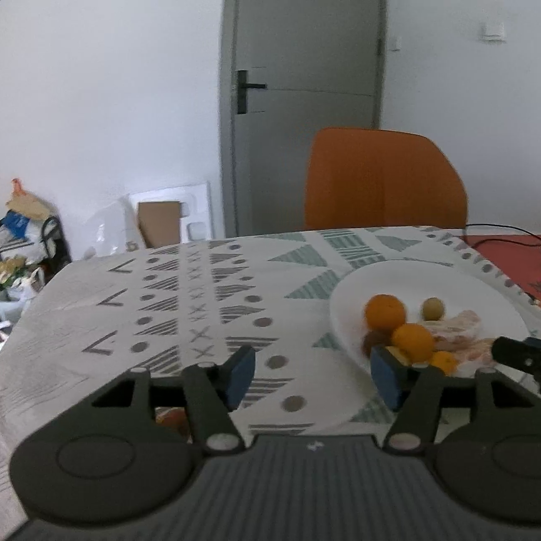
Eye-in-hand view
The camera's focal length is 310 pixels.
Input: will need to grip the small orange fruit at column 383, row 312, how wide is it
Report lengths in inches.
Output: About 1.5 in
Input: Camera-to-white plate at column 413, row 282 range in inches?
Output: About 13.6 in
Input: What's the straight distance from the small orange fruit at column 383, row 312 over to the white plate at column 413, row 282 in inches?
Output: About 3.4 in
Input: Report the depth value at the small orange fruit at column 383, row 312. Report lengths in inches.
Output: About 11.0 in
